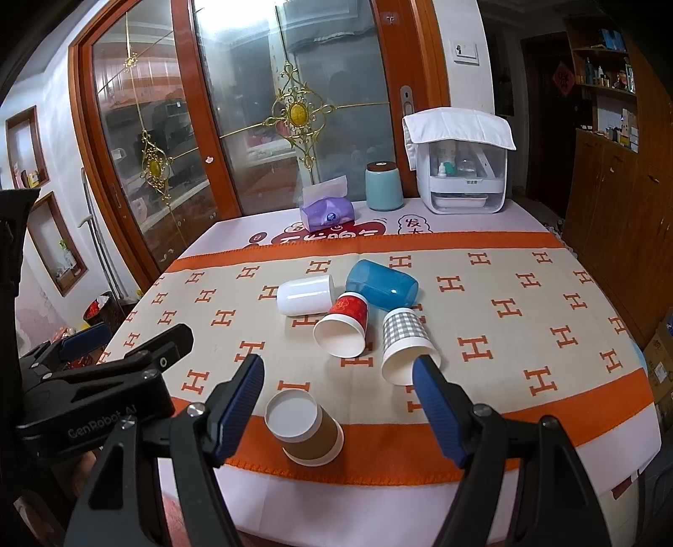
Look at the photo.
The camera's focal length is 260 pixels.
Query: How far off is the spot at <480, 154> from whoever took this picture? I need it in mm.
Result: 538
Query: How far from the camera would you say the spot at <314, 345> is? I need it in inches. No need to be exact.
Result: 15
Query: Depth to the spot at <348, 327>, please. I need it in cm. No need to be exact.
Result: 33
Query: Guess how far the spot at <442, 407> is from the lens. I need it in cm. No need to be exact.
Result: 9
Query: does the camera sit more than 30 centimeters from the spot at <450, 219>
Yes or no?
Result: yes
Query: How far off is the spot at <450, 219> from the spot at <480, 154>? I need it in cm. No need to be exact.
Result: 21
